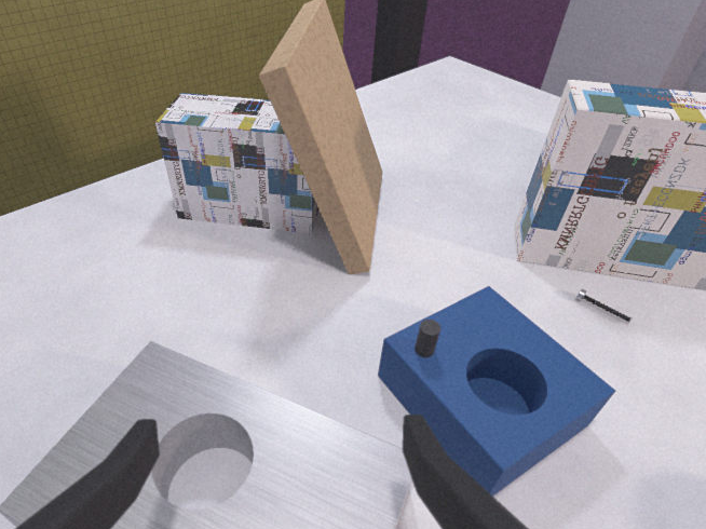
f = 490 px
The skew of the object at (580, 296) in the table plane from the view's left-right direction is 41 degrees.
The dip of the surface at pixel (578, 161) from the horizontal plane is 90 degrees.
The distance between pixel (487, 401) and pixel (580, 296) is 4.4 in.
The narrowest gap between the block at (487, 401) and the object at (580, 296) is 2.7 in.
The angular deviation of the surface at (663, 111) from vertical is 89 degrees.
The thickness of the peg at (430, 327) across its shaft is 0.4 in.
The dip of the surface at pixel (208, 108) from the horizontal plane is 0 degrees.
